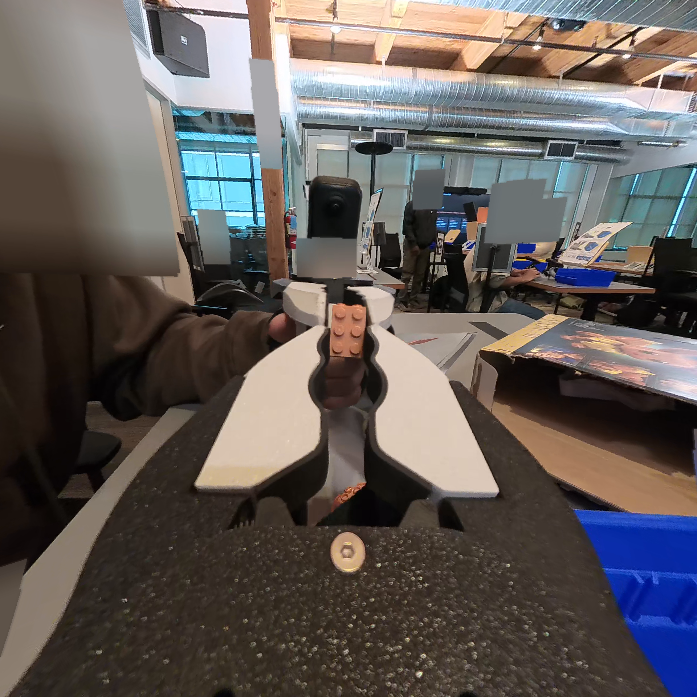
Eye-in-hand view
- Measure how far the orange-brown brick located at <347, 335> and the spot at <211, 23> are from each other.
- From the orange-brown brick located at <347, 335> to the spot at <211, 23> it is 499.2 cm.
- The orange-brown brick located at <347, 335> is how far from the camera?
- The distance between the lens and the orange-brown brick located at <347, 335> is 13.7 cm.
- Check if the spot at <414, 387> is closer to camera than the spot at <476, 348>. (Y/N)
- Y.
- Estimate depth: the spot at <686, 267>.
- Looking through the camera, the spot at <686, 267> is about 295.7 cm away.
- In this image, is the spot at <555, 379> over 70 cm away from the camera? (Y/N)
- N.
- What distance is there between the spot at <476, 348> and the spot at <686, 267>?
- The spot at <686, 267> lies at a distance from the spot at <476, 348> of about 404.8 cm.
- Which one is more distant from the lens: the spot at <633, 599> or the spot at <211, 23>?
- Between the spot at <633, 599> and the spot at <211, 23>, the one lying at greater depth is the spot at <211, 23>.
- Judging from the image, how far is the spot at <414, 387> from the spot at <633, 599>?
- The distance from the spot at <414, 387> to the spot at <633, 599> is 14.0 cm.
